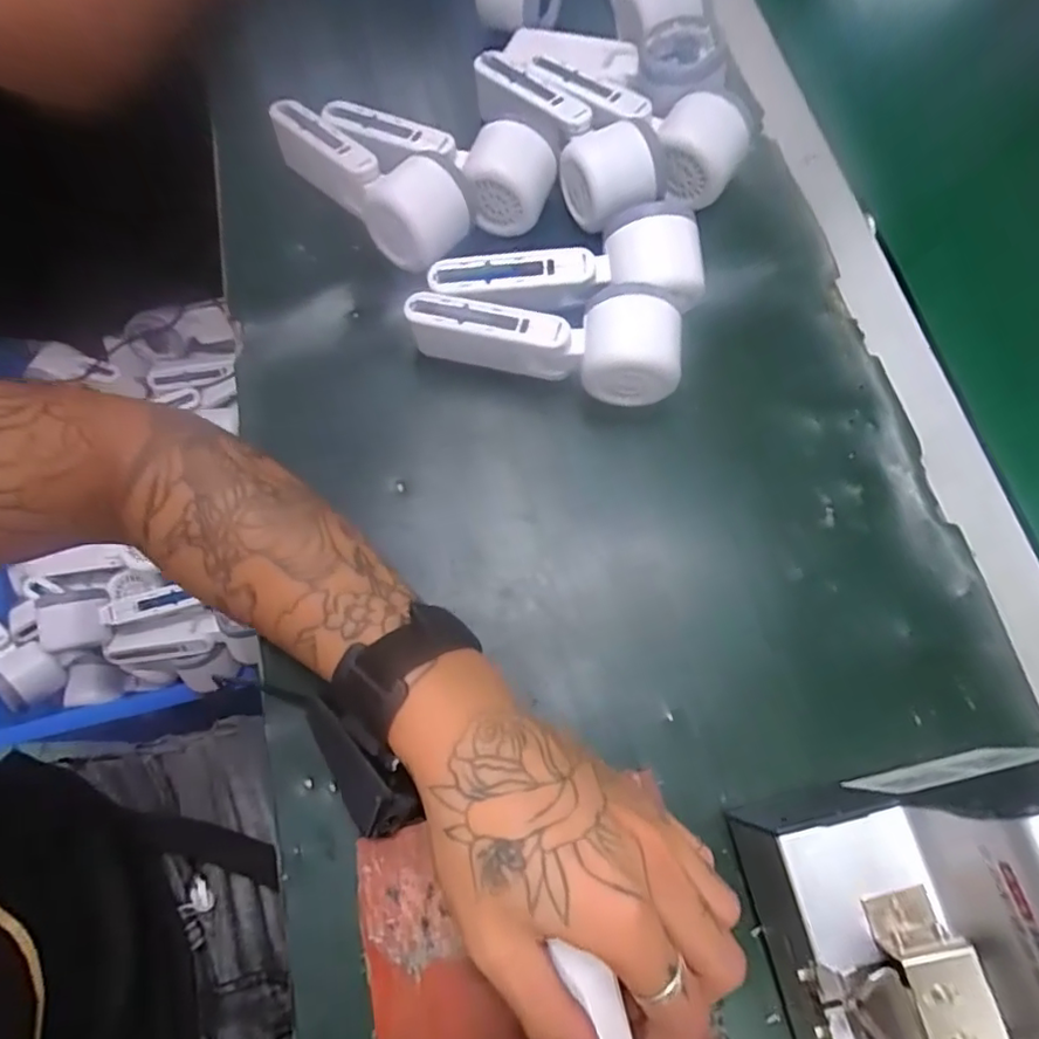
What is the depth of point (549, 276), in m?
0.385
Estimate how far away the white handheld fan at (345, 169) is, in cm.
45.7
